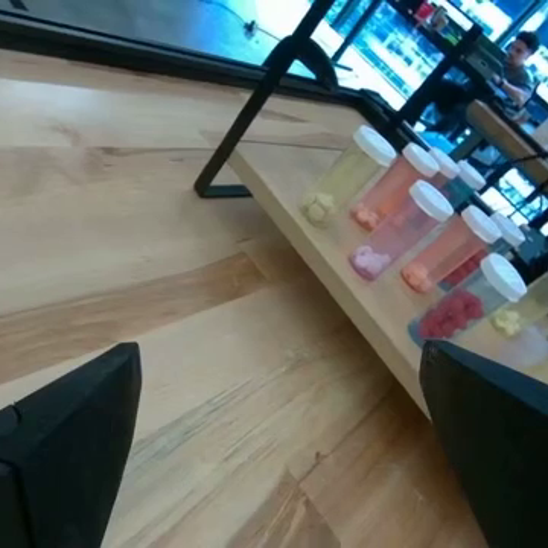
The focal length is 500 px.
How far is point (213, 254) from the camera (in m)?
0.31
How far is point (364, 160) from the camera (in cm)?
27.9
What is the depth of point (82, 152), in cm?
29.9
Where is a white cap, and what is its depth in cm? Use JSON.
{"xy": [500, 273], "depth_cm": 25.2}
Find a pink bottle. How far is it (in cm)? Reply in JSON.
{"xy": [425, 210], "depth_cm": 26.7}
